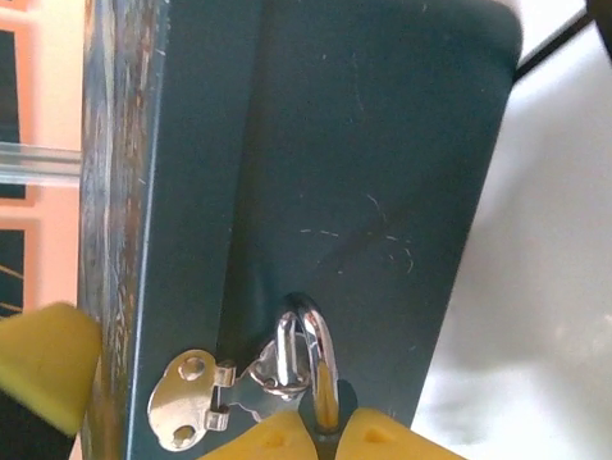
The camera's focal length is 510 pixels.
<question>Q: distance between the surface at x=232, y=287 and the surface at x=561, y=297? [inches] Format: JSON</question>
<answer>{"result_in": 2.5}</answer>
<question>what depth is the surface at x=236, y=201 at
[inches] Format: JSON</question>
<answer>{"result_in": 3.6}</answer>
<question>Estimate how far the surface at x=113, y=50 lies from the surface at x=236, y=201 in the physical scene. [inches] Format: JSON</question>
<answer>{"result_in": 2.3}</answer>
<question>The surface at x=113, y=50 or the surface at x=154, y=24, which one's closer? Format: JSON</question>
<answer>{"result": "surface at x=154, y=24"}</answer>
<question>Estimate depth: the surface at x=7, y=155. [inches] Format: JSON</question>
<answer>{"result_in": 27.0}</answer>
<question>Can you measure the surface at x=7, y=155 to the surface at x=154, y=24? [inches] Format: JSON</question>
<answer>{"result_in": 28.2}</answer>
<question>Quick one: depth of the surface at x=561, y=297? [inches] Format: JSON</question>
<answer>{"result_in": 3.8}</answer>
